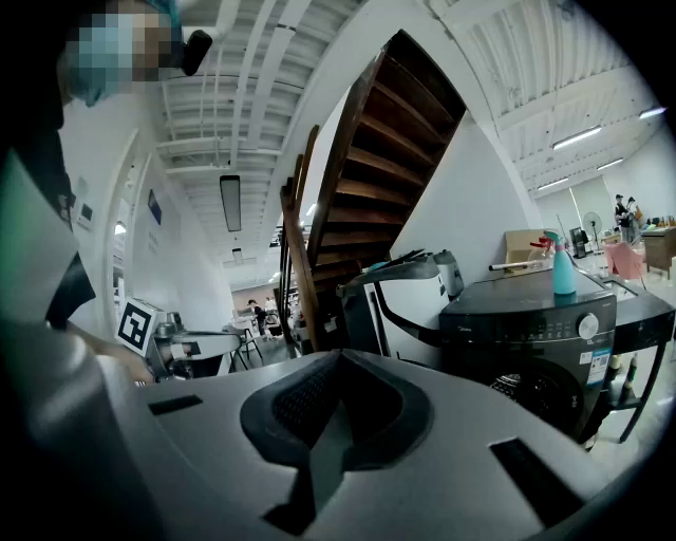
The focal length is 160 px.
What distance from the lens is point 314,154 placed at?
1.298 m

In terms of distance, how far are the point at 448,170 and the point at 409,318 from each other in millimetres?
1756

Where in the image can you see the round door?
(532, 393)

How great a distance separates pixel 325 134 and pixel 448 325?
1.637 metres

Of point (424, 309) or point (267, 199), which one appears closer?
point (424, 309)

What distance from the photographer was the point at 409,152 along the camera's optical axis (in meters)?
1.268

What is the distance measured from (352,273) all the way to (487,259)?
5.333 ft

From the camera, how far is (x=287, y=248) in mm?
2138

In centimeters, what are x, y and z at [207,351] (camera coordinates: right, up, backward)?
(-19.1, -11.4, -17.6)

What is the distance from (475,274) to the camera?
1420 mm

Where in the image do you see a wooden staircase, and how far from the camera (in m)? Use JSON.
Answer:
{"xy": [391, 138], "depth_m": 1.078}

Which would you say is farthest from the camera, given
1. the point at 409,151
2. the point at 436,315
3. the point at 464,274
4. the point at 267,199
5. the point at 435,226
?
the point at 267,199

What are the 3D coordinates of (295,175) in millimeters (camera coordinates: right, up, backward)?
(-469, 1005, -1481)

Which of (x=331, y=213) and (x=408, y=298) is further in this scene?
(x=331, y=213)

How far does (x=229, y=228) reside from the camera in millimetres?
2099

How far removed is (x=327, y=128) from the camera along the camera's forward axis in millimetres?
1091

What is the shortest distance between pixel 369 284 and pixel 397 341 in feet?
1.212

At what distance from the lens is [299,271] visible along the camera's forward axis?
167.1 centimetres

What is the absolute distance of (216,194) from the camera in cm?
175.3
